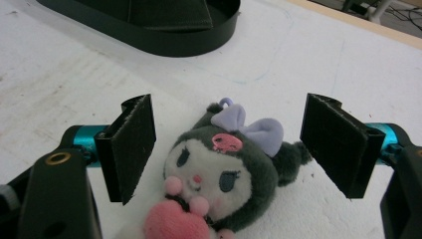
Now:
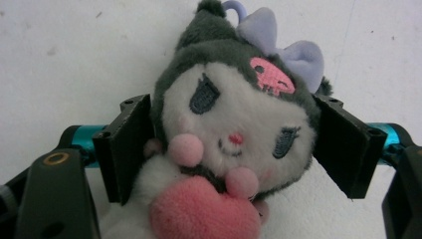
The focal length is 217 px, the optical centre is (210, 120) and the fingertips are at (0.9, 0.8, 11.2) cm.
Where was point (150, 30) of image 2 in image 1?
[178, 120]
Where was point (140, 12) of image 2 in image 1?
[172, 108]
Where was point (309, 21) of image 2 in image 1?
[294, 107]
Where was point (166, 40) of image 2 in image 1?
[187, 126]
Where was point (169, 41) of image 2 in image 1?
[189, 126]
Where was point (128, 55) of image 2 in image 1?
[162, 137]
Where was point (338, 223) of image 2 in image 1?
out of view
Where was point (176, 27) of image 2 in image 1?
[195, 117]
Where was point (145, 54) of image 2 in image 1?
[173, 135]
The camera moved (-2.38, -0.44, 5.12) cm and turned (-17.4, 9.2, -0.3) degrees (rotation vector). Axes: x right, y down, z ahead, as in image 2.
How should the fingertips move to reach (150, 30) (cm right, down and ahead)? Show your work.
In image 1: (178, 120)
Lens distortion: small
With the camera's turn undone = (178, 120) rotated by (17.4, -9.2, 0.3) degrees = (139, 50)
Parallax in y = 50 - 30 = 20 px
Pixels from centre = 50 - 120 = -70 px
Depth = (focal length * move down - pixels from centre * move ahead) / parallax = (217 * (-0.44) - (-70) * 5.12) / 20 = (-95.48 - (-358.4)) / 20 = 262.92 / 20 = 13.1 cm
Right of the camera = (x - centre x) * depth / focal length = (150 - 210) * 13.1 / 217 = -3.6 cm
Down from the camera = (y - centre y) * depth / focal length = (30 - 120) * 13.1 / 217 = -5.4 cm
From the fingertips = (right, down, depth) - fingertips = (-3.6, -5.4, 13.1) - (0.9, 0.8, 11.2) = (-4.5, -6.2, 1.9) cm
If I closed now, would that point be between the fingertips? no
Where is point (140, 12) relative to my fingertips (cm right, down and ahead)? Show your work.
In image 1: (172, 108)
Lens distortion: small, but the parallax is too slight for a reliable depth
Depth ≈ 12.7 cm
Right of the camera = (x - centre x) * depth / focal length = (140 - 210) * 12.7 / 217 = -4.1 cm
Down from the camera = (y - centre y) * depth / focal length = (12 - 120) * 12.7 / 217 = -6.3 cm
From the fingertips = (right, down, depth) - fingertips = (-4.1, -6.3, 12.7) - (0.9, 0.8, 11.2) = (-5.0, -7.1, 1.5) cm
If I closed now, would that point be between the fingertips? no
